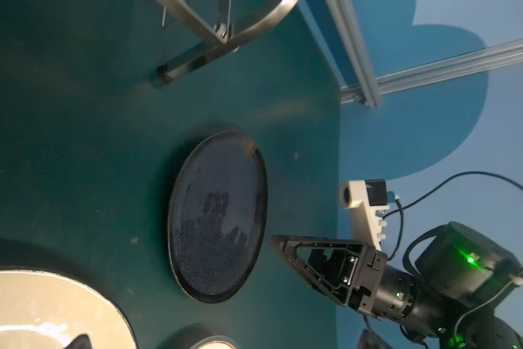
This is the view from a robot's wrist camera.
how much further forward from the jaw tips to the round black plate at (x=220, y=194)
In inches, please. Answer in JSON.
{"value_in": 8.5}
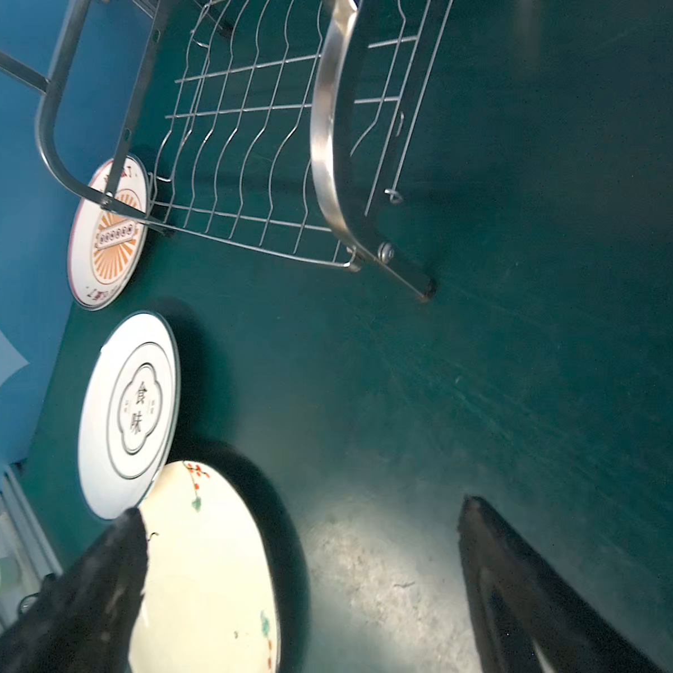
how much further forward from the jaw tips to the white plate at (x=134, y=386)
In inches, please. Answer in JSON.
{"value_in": 11.2}
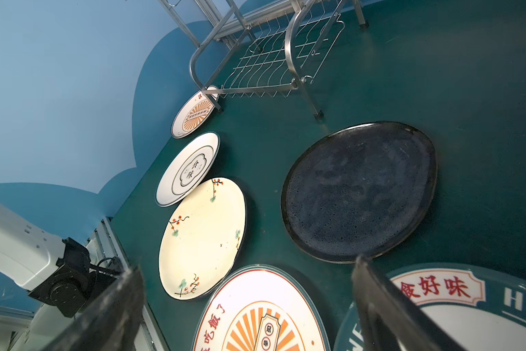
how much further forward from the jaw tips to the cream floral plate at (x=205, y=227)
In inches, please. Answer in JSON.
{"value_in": 9.8}
